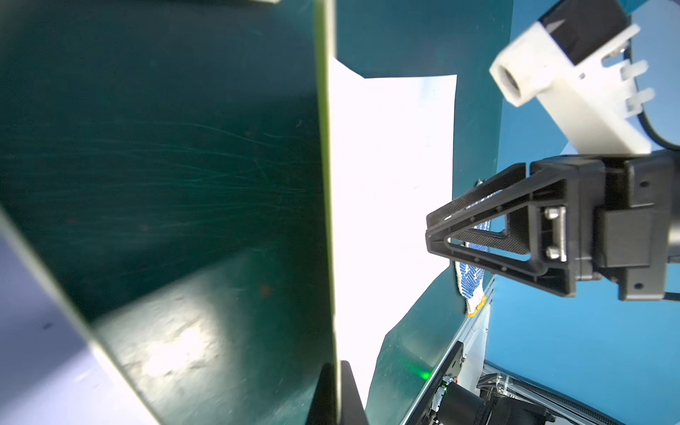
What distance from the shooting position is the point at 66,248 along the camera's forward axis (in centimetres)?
8.2

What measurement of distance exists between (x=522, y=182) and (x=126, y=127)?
0.628 feet

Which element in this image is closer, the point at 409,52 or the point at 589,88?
the point at 589,88

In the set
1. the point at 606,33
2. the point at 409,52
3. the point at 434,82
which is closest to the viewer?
the point at 606,33

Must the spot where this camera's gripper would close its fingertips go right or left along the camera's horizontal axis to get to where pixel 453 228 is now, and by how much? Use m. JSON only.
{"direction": "right", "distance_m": 0.081}

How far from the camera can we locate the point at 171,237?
0.337 ft

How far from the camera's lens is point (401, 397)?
307 millimetres

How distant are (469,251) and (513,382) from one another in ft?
2.233

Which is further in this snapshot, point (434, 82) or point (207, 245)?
point (434, 82)

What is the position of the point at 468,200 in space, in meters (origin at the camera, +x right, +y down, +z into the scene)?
(0.101, -0.018, 0.181)

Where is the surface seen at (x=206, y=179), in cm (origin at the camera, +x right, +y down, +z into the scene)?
(-5.9, -2.0, 10.7)

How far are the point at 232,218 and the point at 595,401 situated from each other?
2.707ft

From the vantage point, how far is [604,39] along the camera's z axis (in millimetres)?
116

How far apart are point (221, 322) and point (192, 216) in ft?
0.179

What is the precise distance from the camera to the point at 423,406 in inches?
13.84

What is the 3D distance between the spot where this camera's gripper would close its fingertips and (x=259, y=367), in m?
0.076

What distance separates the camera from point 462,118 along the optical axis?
0.277 m

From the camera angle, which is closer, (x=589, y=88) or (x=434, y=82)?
(x=589, y=88)

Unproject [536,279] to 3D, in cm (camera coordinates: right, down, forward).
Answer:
(12.0, 3.0, 14.2)

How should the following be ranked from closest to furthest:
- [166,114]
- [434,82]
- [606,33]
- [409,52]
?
[166,114], [606,33], [409,52], [434,82]

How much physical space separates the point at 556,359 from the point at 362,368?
0.593 m

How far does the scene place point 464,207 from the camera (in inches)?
7.16

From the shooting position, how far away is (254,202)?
0.410ft

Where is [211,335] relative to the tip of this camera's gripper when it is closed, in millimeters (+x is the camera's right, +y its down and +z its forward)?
(-64, 2, 27)

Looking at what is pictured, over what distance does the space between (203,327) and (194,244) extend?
0.132 ft

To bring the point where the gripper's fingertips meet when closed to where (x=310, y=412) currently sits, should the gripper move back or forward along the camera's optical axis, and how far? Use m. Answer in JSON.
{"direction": "back", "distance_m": 0.028}

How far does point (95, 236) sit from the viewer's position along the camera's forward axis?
0.086 meters
